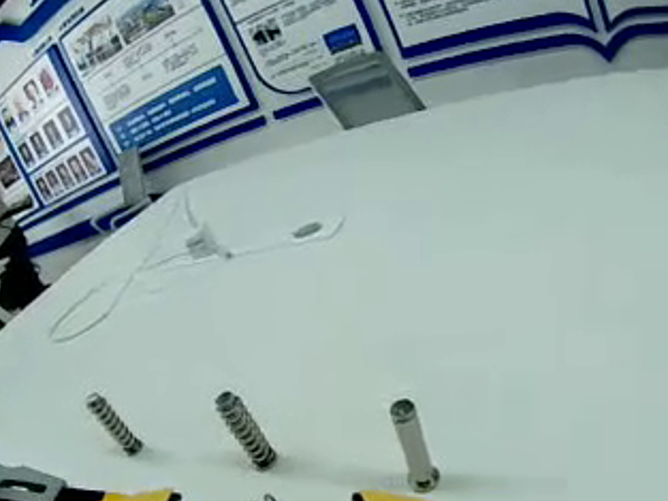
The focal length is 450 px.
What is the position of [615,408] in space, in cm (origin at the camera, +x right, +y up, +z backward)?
(15.7, -8.0, -19.9)

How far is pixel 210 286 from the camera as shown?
537 millimetres

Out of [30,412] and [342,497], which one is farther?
[30,412]

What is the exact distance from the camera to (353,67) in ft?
5.202

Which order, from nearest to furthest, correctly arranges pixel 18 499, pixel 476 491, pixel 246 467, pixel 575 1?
pixel 18 499, pixel 476 491, pixel 246 467, pixel 575 1

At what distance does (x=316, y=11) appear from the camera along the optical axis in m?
2.018

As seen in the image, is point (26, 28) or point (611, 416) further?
point (26, 28)

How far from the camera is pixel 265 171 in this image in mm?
1032

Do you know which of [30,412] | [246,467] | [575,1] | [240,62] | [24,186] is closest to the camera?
[246,467]

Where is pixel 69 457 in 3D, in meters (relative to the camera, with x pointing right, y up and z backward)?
(-0.227, -0.180, -0.311)

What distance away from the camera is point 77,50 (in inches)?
96.59

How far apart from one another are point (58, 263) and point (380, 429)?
4.375m

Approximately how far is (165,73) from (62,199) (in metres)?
1.636

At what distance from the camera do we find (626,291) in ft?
0.897

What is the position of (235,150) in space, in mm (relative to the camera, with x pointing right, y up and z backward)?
(-573, 606, -2591)

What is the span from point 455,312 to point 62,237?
405.8 centimetres

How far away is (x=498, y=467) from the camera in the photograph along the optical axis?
0.655 feet

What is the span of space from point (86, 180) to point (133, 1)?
4.901 feet

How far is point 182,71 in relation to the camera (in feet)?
7.808

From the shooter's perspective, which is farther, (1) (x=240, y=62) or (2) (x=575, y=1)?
(1) (x=240, y=62)

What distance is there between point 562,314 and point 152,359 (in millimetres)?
379

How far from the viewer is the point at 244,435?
240 mm

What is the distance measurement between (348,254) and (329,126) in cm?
199.5
